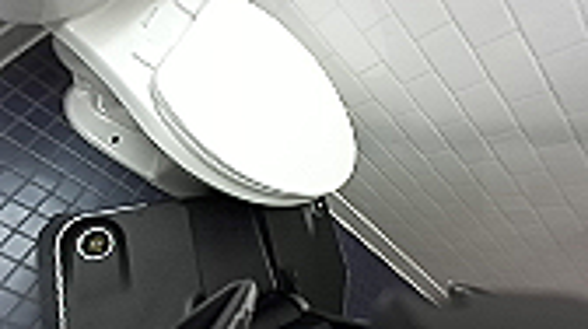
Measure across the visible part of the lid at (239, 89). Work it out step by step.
Real size ≈ 41.6 cm
Edge pixels: (178, 42), (348, 172)
Size in pixels = √((348 − 178)² + (172 − 42)²) = 214 px
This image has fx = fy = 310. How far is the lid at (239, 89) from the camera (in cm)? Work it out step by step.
Depth = focal length × real size ÷ size in pixels = 310 × 41.6 ÷ 214 = 60.3 cm
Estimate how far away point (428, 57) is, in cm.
65.4
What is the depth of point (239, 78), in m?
0.576
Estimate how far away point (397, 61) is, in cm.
68.8
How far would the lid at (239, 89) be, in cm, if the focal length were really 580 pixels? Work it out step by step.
Depth = focal length × real size ÷ size in pixels = 580 × 41.6 ÷ 214 = 112.7 cm
